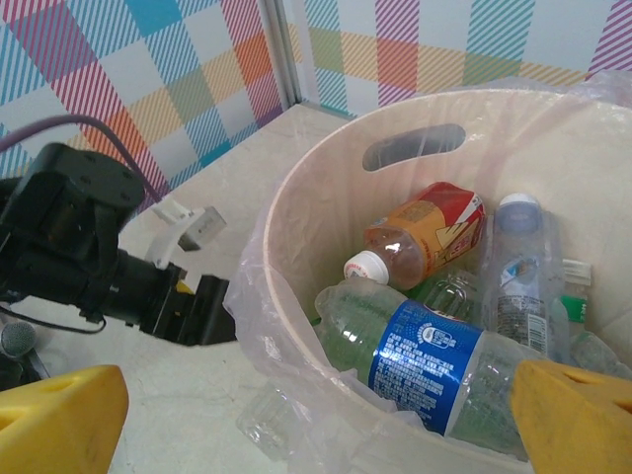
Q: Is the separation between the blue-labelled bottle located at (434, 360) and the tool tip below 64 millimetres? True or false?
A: false
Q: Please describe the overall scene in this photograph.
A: A pale, plastic-lined bin holding several plastic bottles occupies the right side of the view, with two yellow gripper fingers visible at the lower corners. To the left is a black robotic device with a cable, and behind everything are walls with a multicoloured chequered pattern.
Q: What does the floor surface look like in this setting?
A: The floor is a smooth, pale surface with a light beige or greyish tone.
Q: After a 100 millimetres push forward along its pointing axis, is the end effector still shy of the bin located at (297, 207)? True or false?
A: true
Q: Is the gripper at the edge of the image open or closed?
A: The gripper is open, with its two yellow fingers set wide apart.
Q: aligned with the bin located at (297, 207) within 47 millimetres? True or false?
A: true
